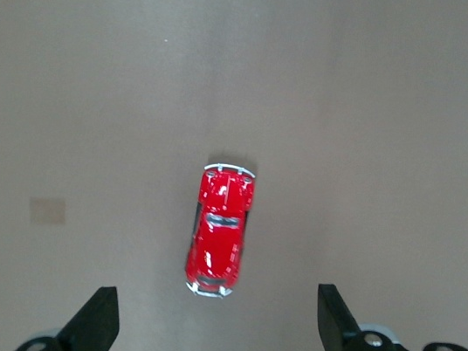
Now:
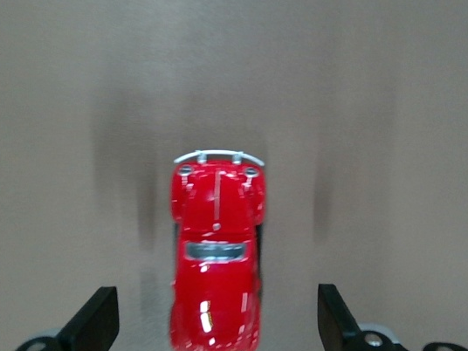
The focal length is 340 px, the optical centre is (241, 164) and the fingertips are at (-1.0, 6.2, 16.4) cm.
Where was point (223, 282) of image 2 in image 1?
[222, 239]
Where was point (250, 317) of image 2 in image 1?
[234, 263]
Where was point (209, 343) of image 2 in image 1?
[208, 275]
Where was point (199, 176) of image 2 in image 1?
[218, 179]
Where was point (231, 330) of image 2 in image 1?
[222, 269]
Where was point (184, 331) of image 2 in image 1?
[195, 266]
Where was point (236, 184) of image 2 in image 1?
[238, 186]
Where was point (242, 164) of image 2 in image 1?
[242, 175]
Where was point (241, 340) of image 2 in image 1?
[227, 276]
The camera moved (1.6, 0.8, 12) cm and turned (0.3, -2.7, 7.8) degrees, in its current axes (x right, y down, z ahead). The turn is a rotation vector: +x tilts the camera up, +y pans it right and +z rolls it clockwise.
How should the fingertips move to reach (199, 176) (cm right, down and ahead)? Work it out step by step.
In image 1: (218, 179)
Lens distortion: small
With the camera's turn undone = (218, 179) rotated by (-0.3, 2.7, -7.8) degrees = (236, 183)
Disparity in x = 236 - 199 = 37 px
Pixels from centre = 236 - 241 = -5 px
Depth = (focal length * move right - pixels from centre * move ahead) / disparity = (340 * 1.6 - (-5) * 12) / 37 = (544 - (-60)) / 37 = 604 / 37 = 16.3 cm
Right of the camera = (x - centre x) * depth / focal length = (199 - 241) * 16.3 / 340 = -2.0 cm
Down from the camera = (y - centre y) * depth / focal length = (176 - 164) * 16.3 / 340 = 0.6 cm
From the fingertips = (right, down, depth) - fingertips = (-2.0, 0.6, 16.3) - (-1.0, 6.2, 16.4) = (-1.0, -5.6, -0.1) cm
Is that point where the fingertips would close? no
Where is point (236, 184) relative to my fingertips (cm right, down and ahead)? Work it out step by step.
In image 1: (238, 186)
Lens distortion: small, but there's too little parallax to triangulate reliably
Depth ≈ 15.5 cm
Right of the camera = (x - centre x) * depth / focal length = (236 - 241) * 15.5 / 340 = -0.2 cm
Down from the camera = (y - centre y) * depth / focal length = (184 - 164) * 15.5 / 340 = 0.9 cm
From the fingertips = (right, down, depth) - fingertips = (-0.2, 0.9, 15.5) - (-1.0, 6.2, 16.4) = (0.8, -5.3, -0.9) cm
Is that point where the fingertips would close? no
